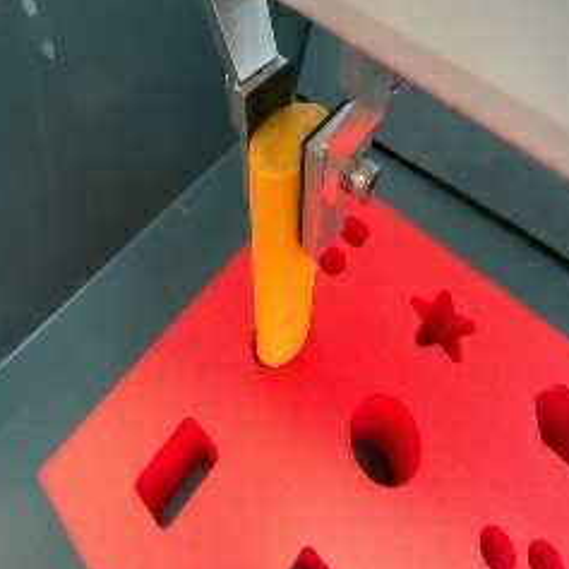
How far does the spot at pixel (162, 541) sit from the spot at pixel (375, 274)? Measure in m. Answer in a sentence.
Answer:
Taking depth into account, the spot at pixel (375, 274) and the spot at pixel (162, 541) are 0.159 m apart.
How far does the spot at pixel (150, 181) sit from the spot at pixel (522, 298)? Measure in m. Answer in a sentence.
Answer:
Taking depth into account, the spot at pixel (522, 298) and the spot at pixel (150, 181) are 0.301 m apart.
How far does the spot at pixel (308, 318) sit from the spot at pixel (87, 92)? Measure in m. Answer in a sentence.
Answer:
Taking depth into account, the spot at pixel (87, 92) and the spot at pixel (308, 318) are 0.194 m apart.
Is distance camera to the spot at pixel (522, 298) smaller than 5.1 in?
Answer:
Nope
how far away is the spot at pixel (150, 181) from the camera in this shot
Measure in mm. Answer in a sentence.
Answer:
The spot at pixel (150, 181) appears at a camera distance of 304 mm.
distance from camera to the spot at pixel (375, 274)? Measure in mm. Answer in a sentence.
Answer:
The camera sees the spot at pixel (375, 274) at a depth of 234 mm.
